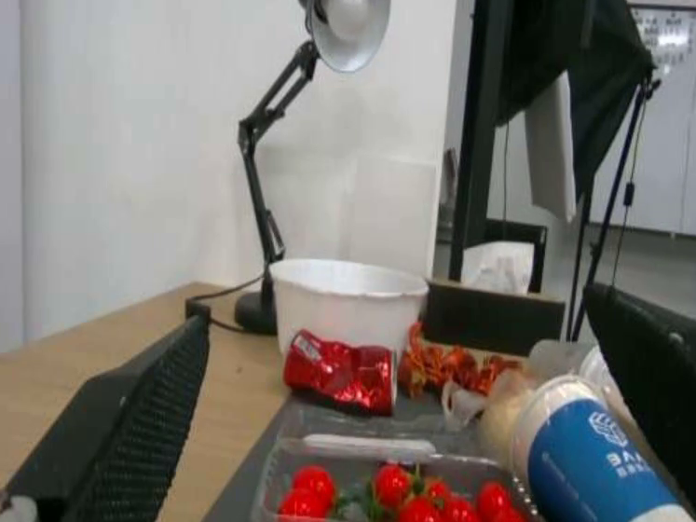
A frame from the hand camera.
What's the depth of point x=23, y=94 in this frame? 97.1cm
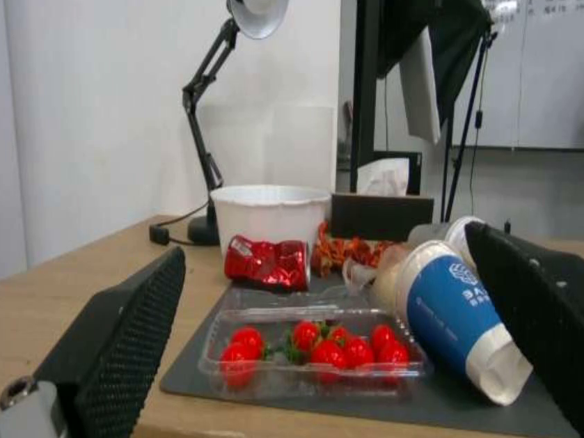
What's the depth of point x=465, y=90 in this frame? 237.5cm
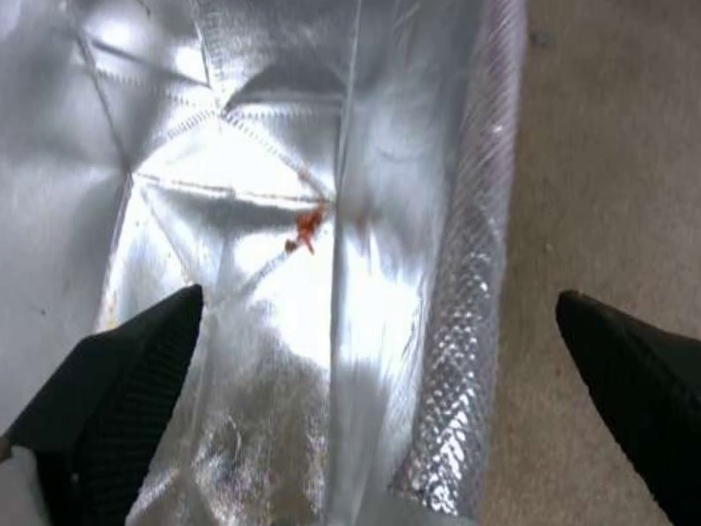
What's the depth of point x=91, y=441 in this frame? 6.8cm
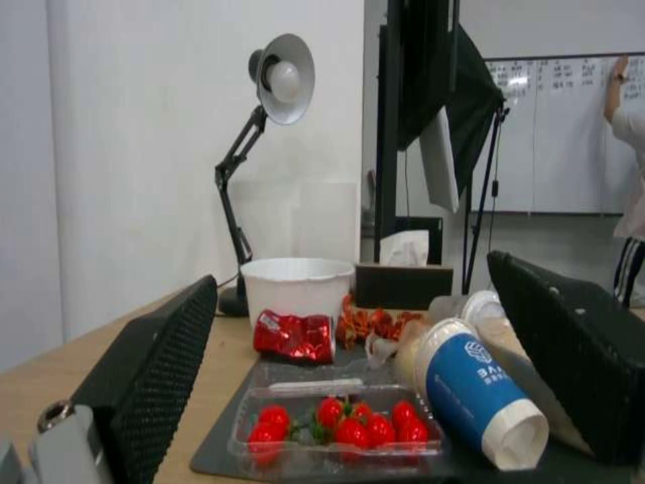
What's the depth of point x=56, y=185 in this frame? 91.2cm
